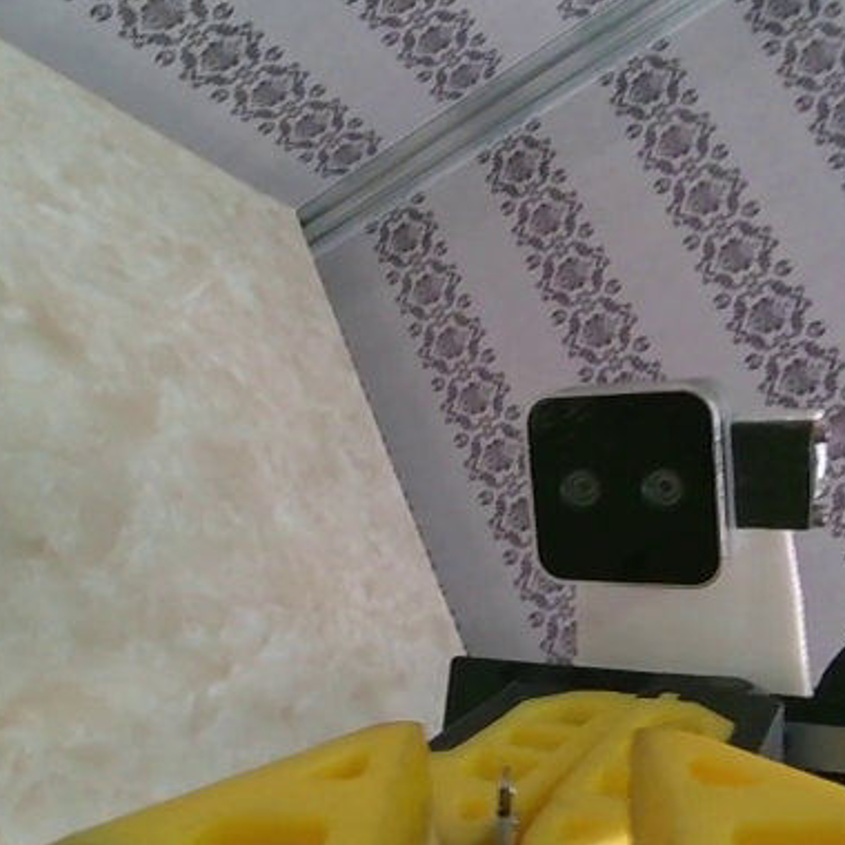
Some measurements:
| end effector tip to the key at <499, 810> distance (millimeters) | 24 |
